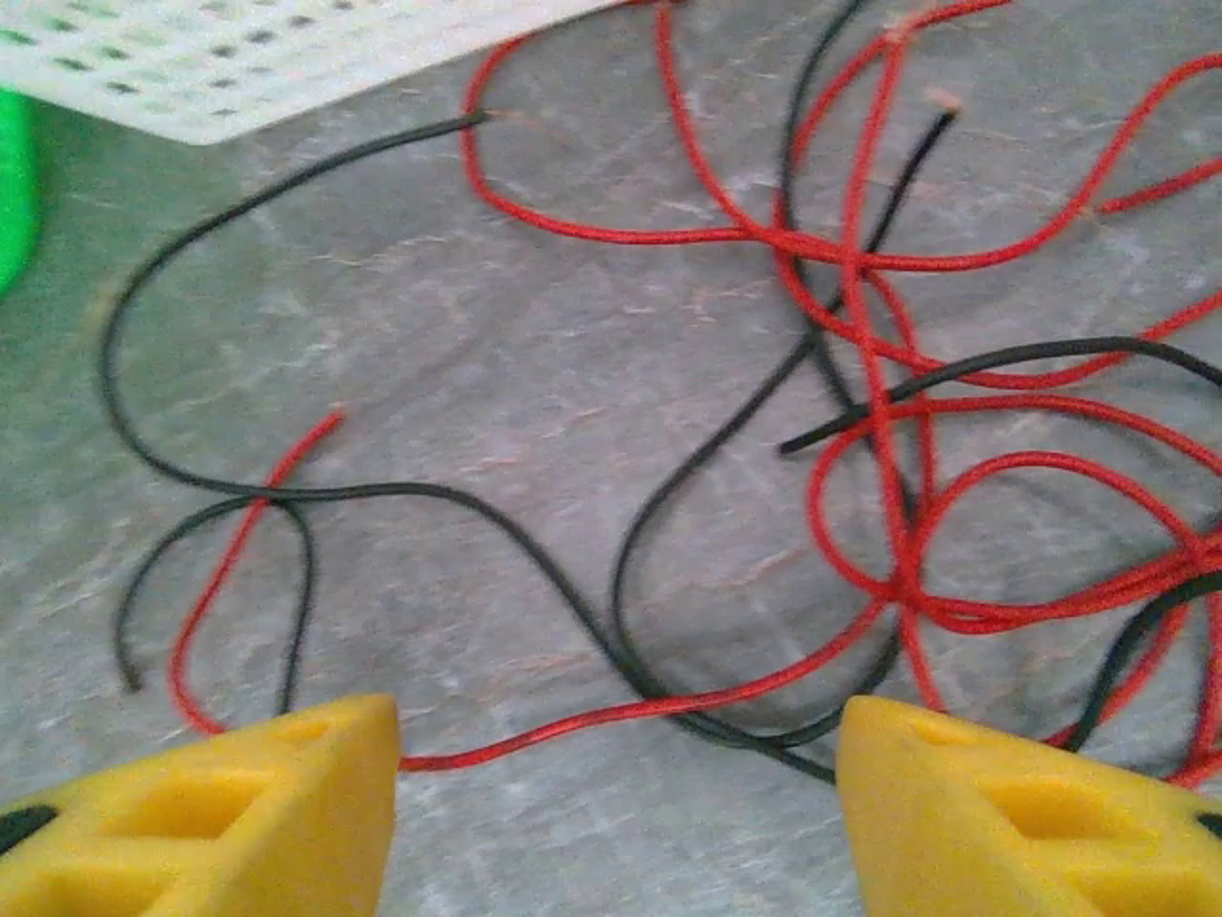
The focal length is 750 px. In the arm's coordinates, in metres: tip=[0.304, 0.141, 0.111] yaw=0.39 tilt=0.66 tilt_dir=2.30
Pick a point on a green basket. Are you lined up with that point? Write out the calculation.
Green basket: at (14, 253)
Spot straight below the gripper: (718, 656)
Offset right in the image ≈ -0.221 m
Offset up in the image ≈ 0.123 m
Image right, in the arm's axes = (cos(yaw), sin(yaw)) = (cos(0.39), sin(0.39)) = (0.925, 0.380)
Image up, in the arm's axes = (-sin(yaw), cos(yaw)) = (-0.380, 0.925)
Move = offset right × image right + offset up × image up = -0.221 × (0.925, 0.380) + 0.123 × (-0.380, 0.925) = (-0.251, 0.030) m
Target = tip + move = (0.304, 0.141) + (-0.251, 0.030) = (0.053, 0.171) m
Length of the move = √((-0.251)² + 0.030²) = 0.253 m
Lined up (within 0.02 m)? 0.253 ≥ 0.02, so no
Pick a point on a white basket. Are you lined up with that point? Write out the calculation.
White basket: at (205, 71)
Spot straight below the gripper: (718, 656)
Offset right in the image ≈ -0.120 m
Offset up in the image ≈ 0.145 m
Image right, in the arm's axes = (cos(yaw), sin(yaw)) = (cos(0.39), sin(0.39)) = (0.925, 0.380)
Image up, in the arm's axes = (-sin(yaw), cos(yaw)) = (-0.380, 0.925)
Move = offset right × image right + offset up × image up = -0.120 × (0.925, 0.380) + 0.145 × (-0.380, 0.925) = (-0.166, 0.089) m
Target = tip + move = (0.304, 0.141) + (-0.166, 0.089) = (0.138, 0.230) m
Length of the move = √((-0.166)² + 0.089²) = 0.188 m
Lined up (within 0.02 m)? 0.188 ≥ 0.02, so no
